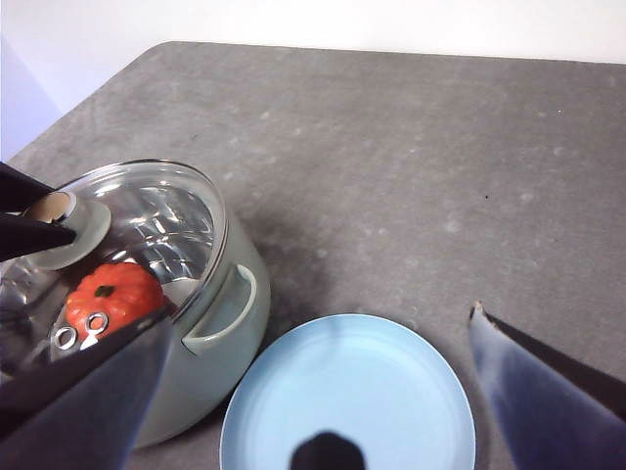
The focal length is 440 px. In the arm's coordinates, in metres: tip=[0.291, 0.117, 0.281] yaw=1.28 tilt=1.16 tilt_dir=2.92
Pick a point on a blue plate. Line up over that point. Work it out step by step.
Blue plate: at (372, 393)
Where the gripper would land: below the picture
Offset right in the picture ≈ 0.004 m
Offset up in the picture ≈ 0.095 m
Picture right, in the arm's axes = (cos(yaw), sin(yaw)) = (cos(1.28), sin(1.28)) = (0.287, 0.958)
Picture up, in the arm's axes = (-sin(yaw), cos(yaw)) = (-0.958, 0.287)
Move = offset right × picture right + offset up × picture up = 0.004 × (0.287, 0.958) + 0.095 × (-0.958, 0.287) = (-0.090, 0.031) m
Target = tip + move = (0.291, 0.117) + (-0.090, 0.031) = (0.201, 0.148) m
Distance to move = √((-0.090)² + 0.031²) = 0.095 m
Lined up before the move (within 0.02 m)? 0.095 ≥ 0.02, so no
